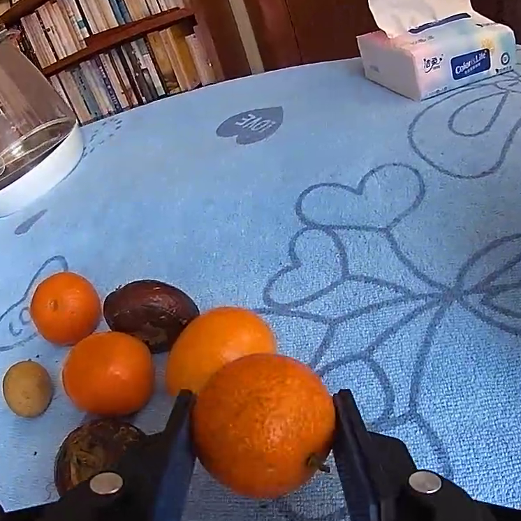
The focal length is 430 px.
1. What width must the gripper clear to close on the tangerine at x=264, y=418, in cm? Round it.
Roughly 4 cm.
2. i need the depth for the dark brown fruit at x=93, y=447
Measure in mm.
Roughly 143 mm.
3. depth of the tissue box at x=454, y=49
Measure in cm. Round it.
Roughly 29 cm.
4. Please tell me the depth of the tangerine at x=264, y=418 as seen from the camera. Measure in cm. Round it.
Roughly 10 cm.
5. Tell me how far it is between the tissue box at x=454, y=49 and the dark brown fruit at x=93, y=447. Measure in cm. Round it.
Roughly 38 cm.
